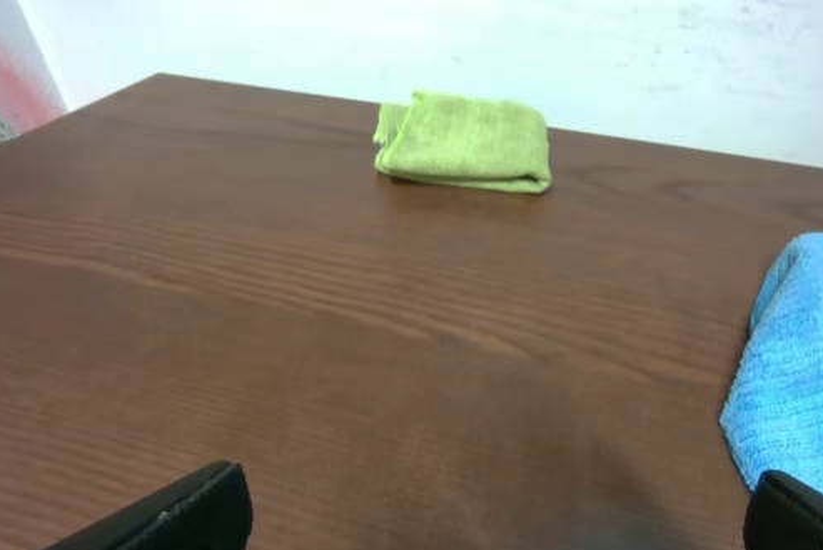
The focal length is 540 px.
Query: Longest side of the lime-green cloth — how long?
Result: 15.7 centimetres
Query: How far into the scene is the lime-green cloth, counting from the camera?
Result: 47.3 centimetres
